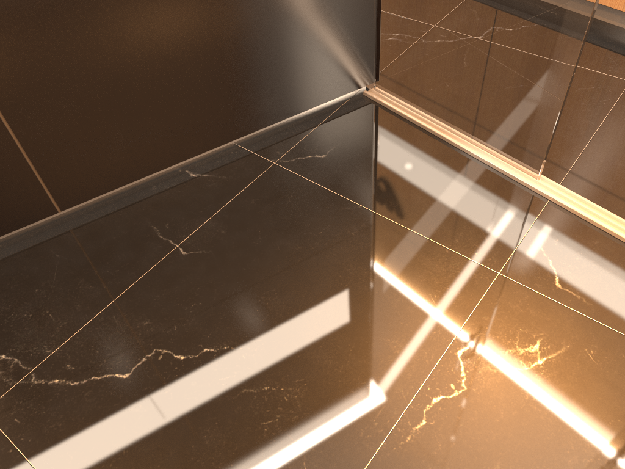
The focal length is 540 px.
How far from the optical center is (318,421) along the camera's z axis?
152cm

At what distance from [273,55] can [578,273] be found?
4.49ft

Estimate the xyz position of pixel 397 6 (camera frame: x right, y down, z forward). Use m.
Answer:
(0.33, -0.90, 2.14)

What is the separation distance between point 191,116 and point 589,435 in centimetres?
170

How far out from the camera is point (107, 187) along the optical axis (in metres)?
2.12

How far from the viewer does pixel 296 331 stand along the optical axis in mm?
1723

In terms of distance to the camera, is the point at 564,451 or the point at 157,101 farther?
the point at 157,101

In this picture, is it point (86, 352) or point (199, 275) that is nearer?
point (86, 352)

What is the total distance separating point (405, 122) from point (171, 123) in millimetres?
999

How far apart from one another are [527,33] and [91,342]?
173cm

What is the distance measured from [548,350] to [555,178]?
77cm

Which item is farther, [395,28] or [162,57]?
[395,28]

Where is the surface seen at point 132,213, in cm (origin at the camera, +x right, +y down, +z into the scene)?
(-71, -8, 213)

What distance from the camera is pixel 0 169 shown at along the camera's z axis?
185 centimetres

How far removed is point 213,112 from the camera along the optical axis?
215 centimetres

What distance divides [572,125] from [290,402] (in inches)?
65.5

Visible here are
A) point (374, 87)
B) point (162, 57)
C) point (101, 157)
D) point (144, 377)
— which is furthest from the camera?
point (374, 87)

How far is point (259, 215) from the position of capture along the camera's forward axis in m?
2.07

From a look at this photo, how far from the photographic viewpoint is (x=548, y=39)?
172 cm

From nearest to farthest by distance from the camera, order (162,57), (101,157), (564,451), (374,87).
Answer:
1. (564,451)
2. (162,57)
3. (101,157)
4. (374,87)

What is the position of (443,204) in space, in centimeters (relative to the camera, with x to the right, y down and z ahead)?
(49, -11, 204)

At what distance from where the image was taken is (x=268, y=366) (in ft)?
5.41

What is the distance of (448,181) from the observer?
2.12 metres
